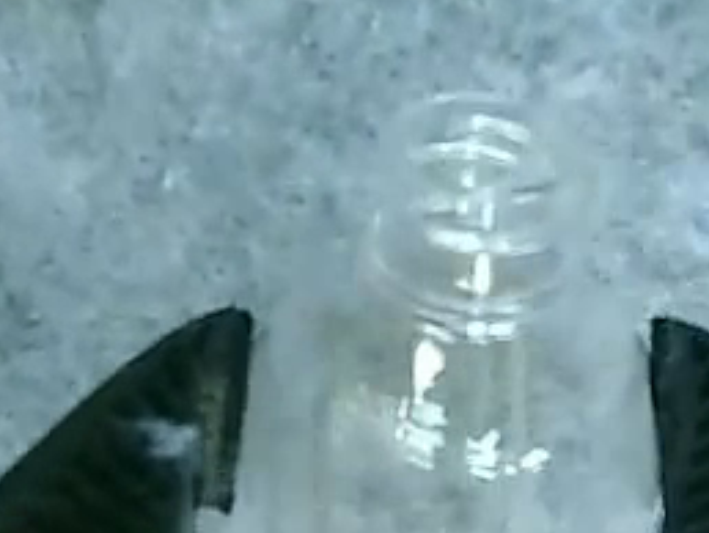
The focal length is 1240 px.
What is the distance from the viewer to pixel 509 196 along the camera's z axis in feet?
0.426

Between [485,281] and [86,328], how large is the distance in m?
0.049

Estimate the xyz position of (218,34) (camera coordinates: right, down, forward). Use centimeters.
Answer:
(-1.4, -2.3, 12.4)

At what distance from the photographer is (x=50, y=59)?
12.9 cm

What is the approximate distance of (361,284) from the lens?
135mm

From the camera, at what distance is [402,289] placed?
0.436ft

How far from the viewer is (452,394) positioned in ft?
0.451

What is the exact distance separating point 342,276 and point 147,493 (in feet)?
0.132

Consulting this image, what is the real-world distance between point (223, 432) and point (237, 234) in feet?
0.103

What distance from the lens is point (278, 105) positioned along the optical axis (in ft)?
0.419

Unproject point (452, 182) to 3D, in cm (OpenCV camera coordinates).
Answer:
(1.0, -0.9, 13.0)

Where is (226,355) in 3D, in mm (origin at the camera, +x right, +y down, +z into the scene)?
(-12, 8, 120)

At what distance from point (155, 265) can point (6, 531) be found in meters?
0.050

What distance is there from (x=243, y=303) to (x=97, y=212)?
0.75 inches

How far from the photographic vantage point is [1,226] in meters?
0.142

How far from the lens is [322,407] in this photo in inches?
5.55

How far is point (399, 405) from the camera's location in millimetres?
139

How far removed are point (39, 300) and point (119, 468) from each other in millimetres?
49
